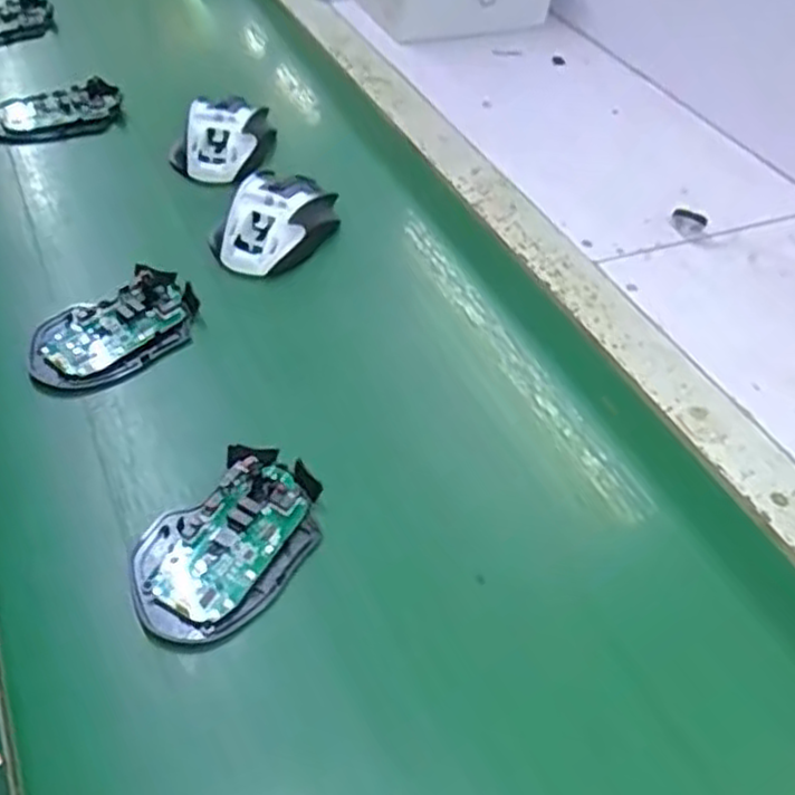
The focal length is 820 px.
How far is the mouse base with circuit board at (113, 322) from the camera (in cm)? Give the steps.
Edge pixels: (32, 381), (191, 283)
Physical size ≈ 12.0 cm
Size in the image = √((191 - 32)² + (381 - 283)²) = 187 px
Distance from the camera = focal length · physical size / size in the image = 820 · 12.0 / 187 = 52.6 cm
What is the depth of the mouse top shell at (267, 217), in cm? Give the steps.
Edge pixels: (218, 226), (339, 225)
Physical size ≈ 9.1 cm
Size in the image = √((339 - 218)² + (226 - 225)²) = 121 px
Distance from the camera = focal length · physical size / size in the image = 820 · 9.1 / 121 = 61.7 cm
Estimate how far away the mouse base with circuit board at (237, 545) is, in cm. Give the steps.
Edge pixels: (307, 467), (145, 630)
Physical size ≈ 12.0 cm
Size in the image = √((307 - 145)² + (630 - 467)²) = 230 px
Distance from the camera = focal length · physical size / size in the image = 820 · 12.0 / 230 = 42.8 cm
